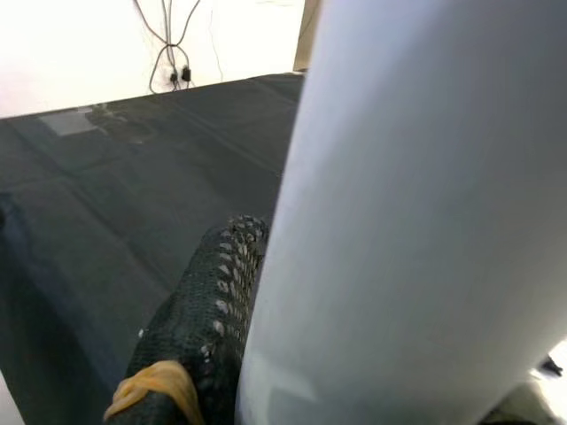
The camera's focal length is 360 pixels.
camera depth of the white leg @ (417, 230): 4.8 cm.
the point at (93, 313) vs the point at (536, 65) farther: The point at (93, 313).
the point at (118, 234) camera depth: 28.5 cm.
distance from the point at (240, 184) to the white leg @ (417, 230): 33.4 cm.
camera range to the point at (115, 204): 31.2 cm.
